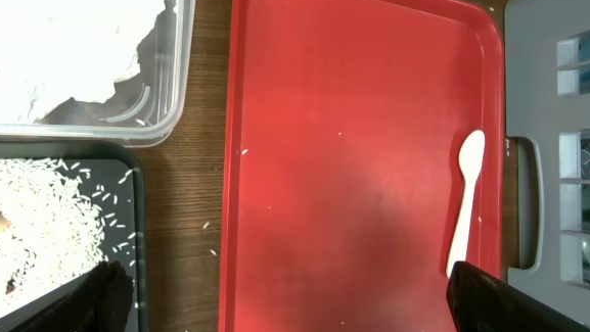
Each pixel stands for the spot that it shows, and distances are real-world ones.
<question>Distance between pixel (562,140) and pixel (246,327) please
Answer in a sentence.</question>
<answer>A string stretched from pixel (562,140) to pixel (246,327) would measure 36 centimeters.</answer>
<question>Based on this photo, what's the distance between pixel (541,36) and pixel (444,32)? Answer in a sentence.</question>
<answer>The distance of pixel (541,36) from pixel (444,32) is about 11 centimeters.</answer>
<question>Pixel (151,169) — depth? Answer in a sentence.</question>
<answer>Pixel (151,169) lies at roughly 25 centimeters from the camera.</answer>
